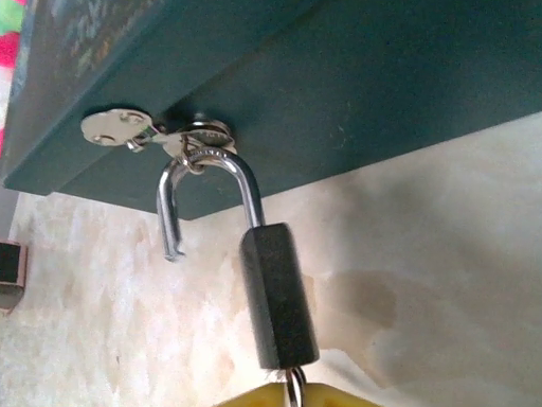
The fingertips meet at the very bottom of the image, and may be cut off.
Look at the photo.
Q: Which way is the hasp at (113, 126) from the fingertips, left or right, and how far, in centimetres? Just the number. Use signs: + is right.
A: -4.1
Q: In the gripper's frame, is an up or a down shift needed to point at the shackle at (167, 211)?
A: up
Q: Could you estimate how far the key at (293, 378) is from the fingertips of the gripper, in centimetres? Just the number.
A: 0.9
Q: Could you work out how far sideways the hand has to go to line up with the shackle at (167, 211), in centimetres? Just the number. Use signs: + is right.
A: -3.2
